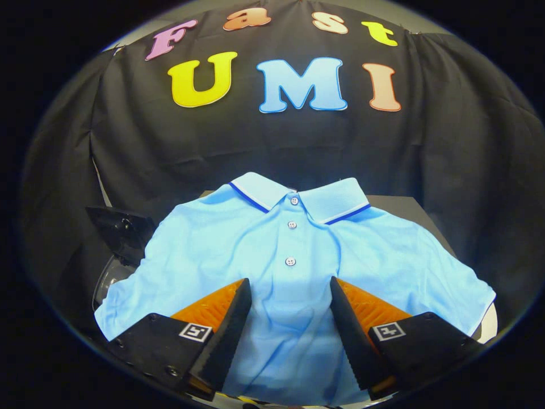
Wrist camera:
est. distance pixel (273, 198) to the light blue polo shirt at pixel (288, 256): 10.1 cm.
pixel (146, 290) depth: 13.3 cm.
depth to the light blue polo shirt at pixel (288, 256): 16.3 cm.
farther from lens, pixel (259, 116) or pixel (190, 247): Pixel (259, 116).
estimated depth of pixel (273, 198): 24.1 cm.
